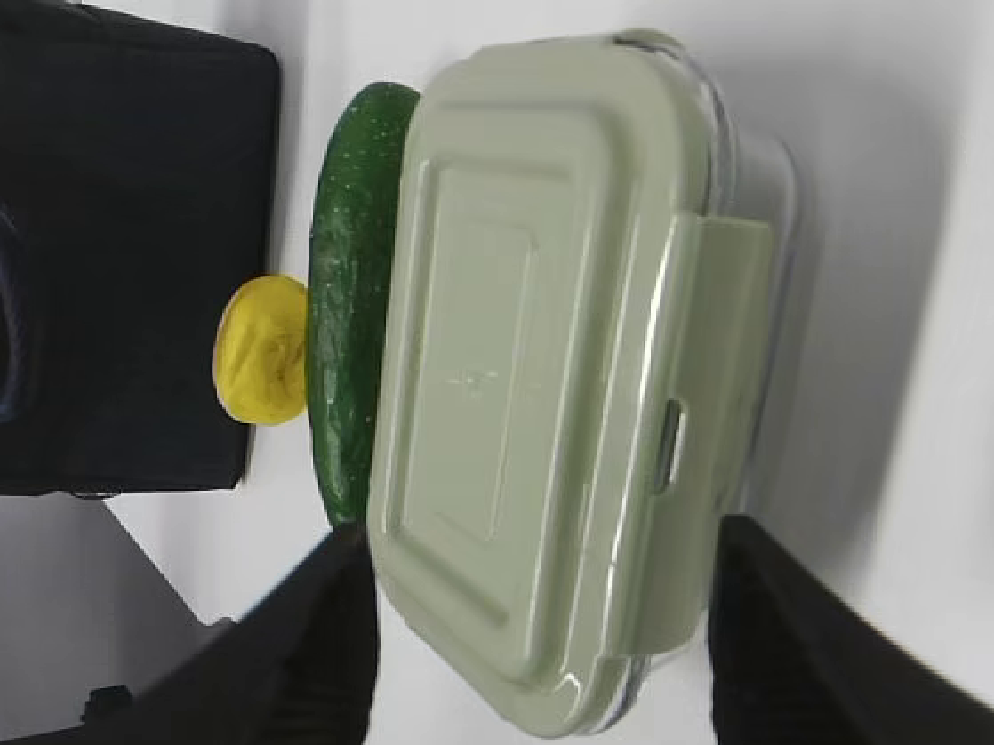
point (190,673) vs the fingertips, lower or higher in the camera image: Lower.
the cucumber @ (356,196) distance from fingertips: 21 cm.
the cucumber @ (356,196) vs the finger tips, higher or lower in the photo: Higher.
